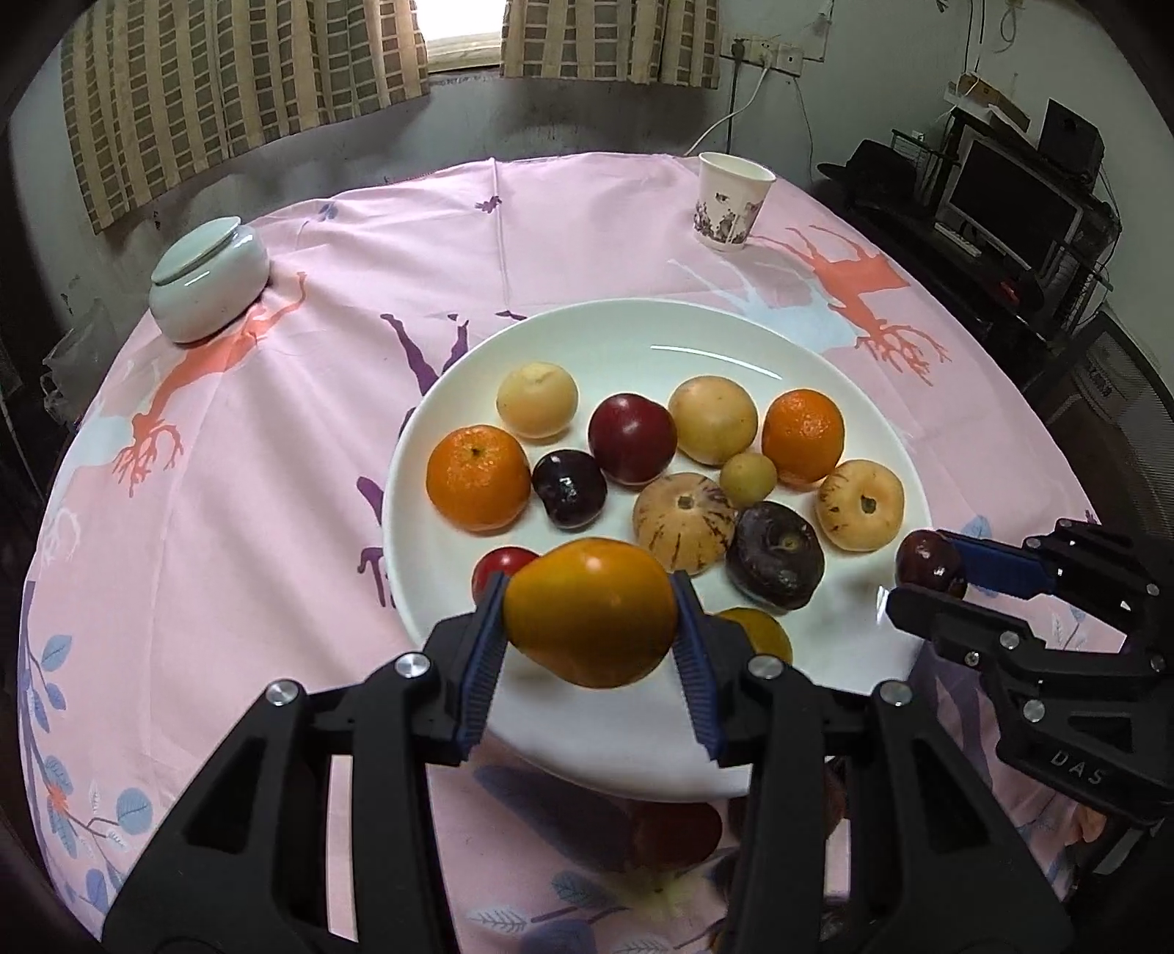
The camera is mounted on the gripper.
> Does the orange tomato at [593, 607] surpass 0.02 m in width?
yes
> What distance is the white plate at [625, 743] from the camera at?
0.138 m
